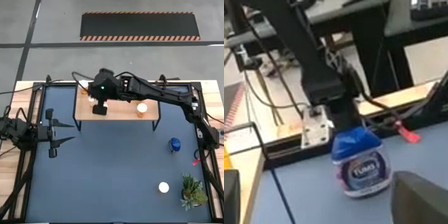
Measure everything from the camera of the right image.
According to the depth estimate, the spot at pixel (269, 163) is 76.2 centimeters from the camera.
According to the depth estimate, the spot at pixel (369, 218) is 57.7 centimeters from the camera.
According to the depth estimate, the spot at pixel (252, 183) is 43.7 centimeters from the camera.
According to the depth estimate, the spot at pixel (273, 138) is 83.4 centimeters from the camera.
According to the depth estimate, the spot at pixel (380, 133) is 76.1 centimeters from the camera.
